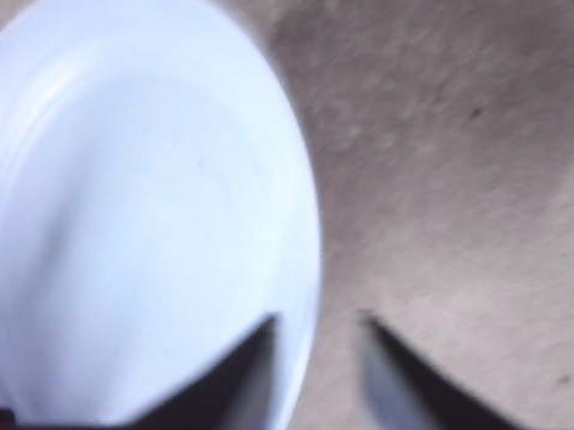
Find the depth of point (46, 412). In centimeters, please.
23.8
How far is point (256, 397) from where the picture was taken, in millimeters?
102
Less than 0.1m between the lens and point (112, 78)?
No
